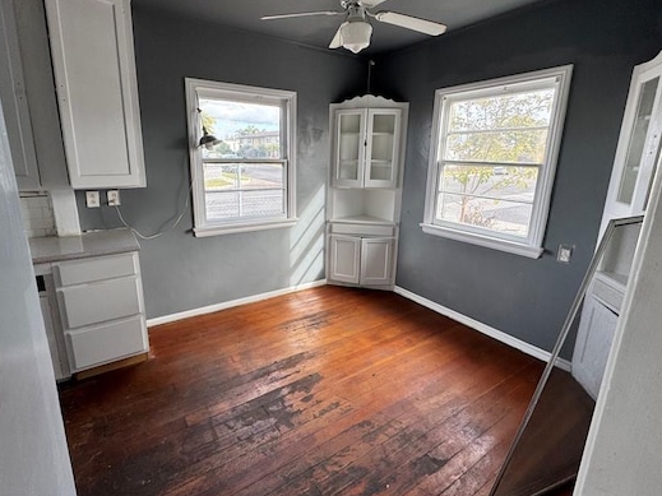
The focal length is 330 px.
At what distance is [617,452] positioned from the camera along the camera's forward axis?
0.61 m

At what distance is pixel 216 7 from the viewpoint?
2.28 meters

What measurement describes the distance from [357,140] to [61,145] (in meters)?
2.55

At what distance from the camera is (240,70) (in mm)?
2817

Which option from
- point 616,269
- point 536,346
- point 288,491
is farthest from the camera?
point 536,346

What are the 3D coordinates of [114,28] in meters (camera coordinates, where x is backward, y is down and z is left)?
(-1.94, -1.39, 1.38)

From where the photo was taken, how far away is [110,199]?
2.42m

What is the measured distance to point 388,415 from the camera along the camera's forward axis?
205 cm

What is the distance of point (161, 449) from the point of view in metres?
1.73

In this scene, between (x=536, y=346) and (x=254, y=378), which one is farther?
(x=536, y=346)

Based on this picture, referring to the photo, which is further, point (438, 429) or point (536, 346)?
point (536, 346)

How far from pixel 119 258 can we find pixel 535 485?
2.57 meters

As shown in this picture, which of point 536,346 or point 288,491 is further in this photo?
point 536,346

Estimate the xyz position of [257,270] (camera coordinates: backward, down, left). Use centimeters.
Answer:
(-339, 23, 78)

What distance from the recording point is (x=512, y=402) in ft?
7.29

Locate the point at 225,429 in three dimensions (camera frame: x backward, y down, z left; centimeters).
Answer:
(-188, 101, 60)

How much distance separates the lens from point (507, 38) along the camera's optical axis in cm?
255

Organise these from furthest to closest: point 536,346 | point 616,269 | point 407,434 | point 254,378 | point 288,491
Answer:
point 536,346 → point 254,378 → point 407,434 → point 288,491 → point 616,269

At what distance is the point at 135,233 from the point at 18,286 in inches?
83.5

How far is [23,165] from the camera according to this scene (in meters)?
1.89

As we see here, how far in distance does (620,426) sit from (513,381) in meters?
2.06

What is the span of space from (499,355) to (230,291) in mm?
2410

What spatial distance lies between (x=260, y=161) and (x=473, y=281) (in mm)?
2266
